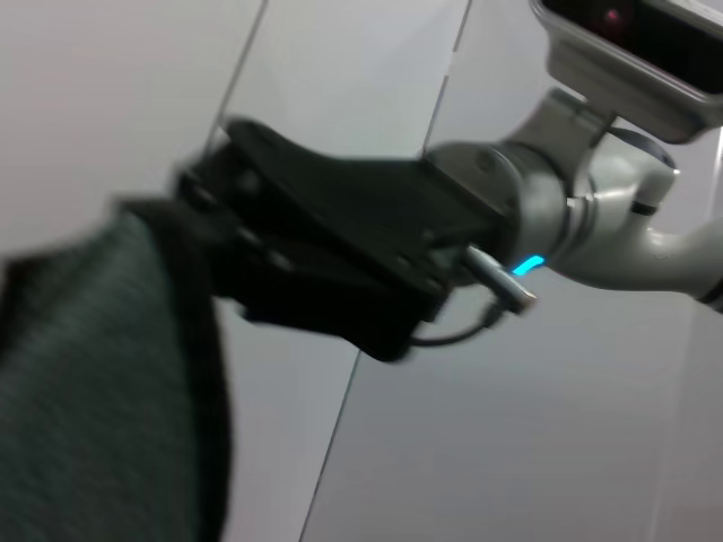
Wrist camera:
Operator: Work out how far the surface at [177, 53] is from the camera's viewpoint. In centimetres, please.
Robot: about 59.0 centimetres
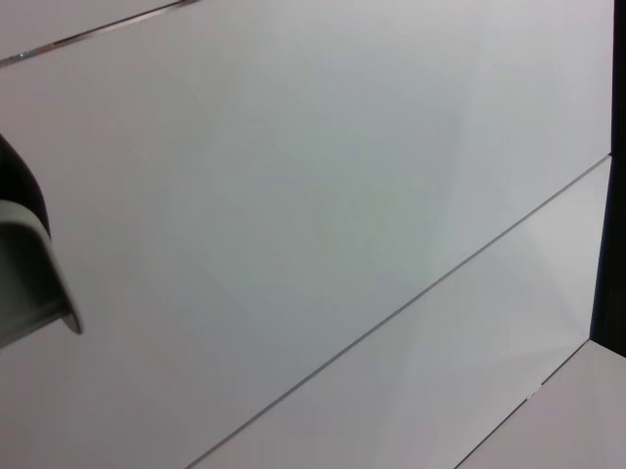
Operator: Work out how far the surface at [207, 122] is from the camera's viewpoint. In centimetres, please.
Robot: about 48.3 centimetres
